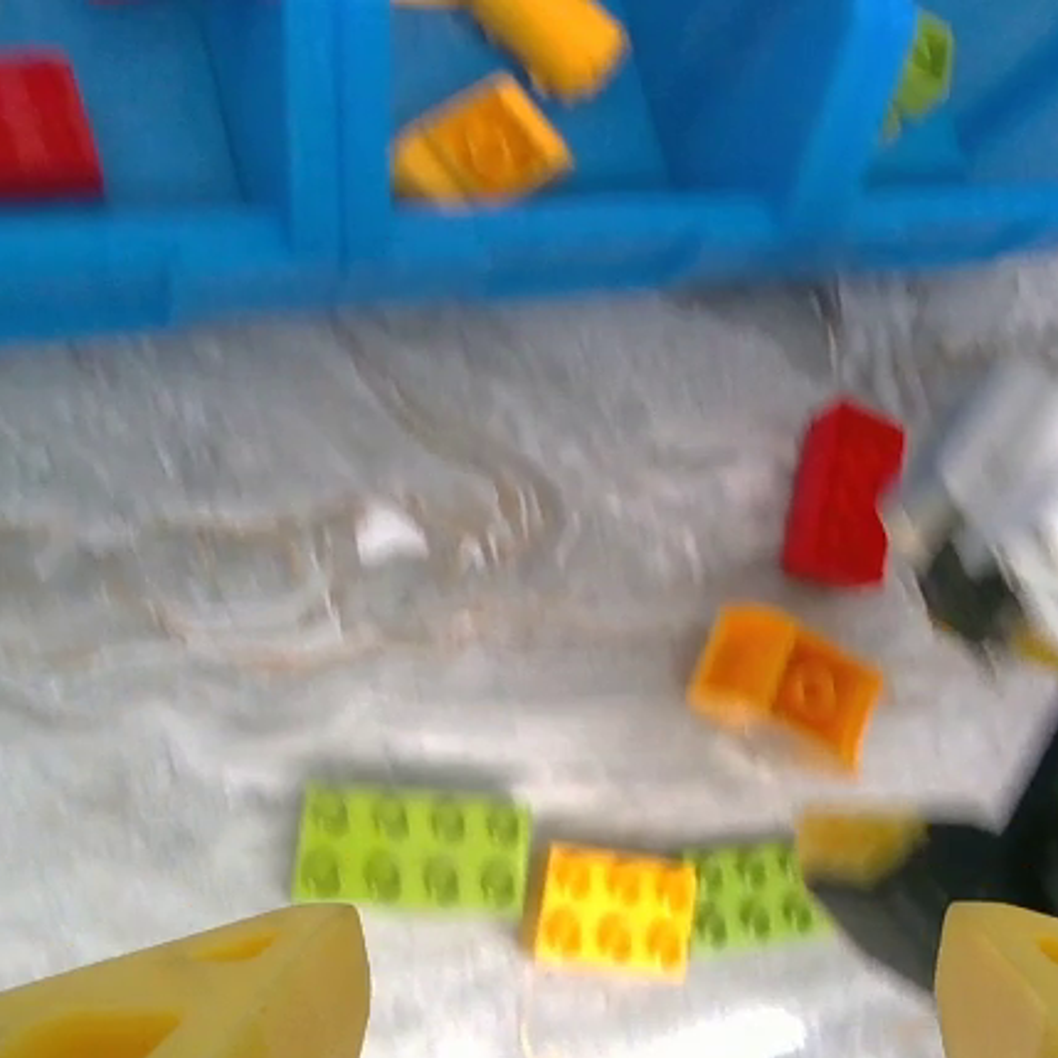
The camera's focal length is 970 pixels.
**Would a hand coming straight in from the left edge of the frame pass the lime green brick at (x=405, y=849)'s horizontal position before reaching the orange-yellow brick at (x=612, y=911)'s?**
yes

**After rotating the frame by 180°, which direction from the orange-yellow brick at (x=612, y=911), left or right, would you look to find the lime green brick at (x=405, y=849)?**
right

